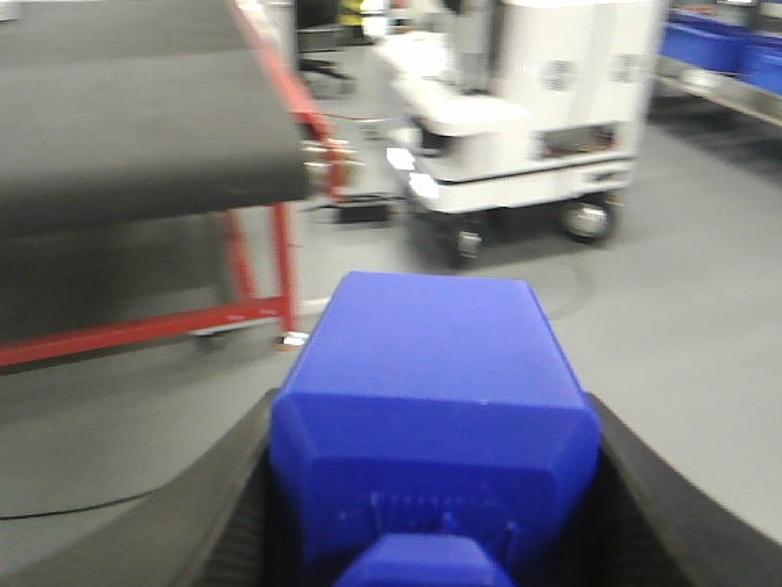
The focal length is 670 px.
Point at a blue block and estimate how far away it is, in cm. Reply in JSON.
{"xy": [421, 578], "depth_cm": 7.8}
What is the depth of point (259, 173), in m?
0.952
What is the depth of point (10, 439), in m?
1.537
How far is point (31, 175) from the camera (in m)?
0.891
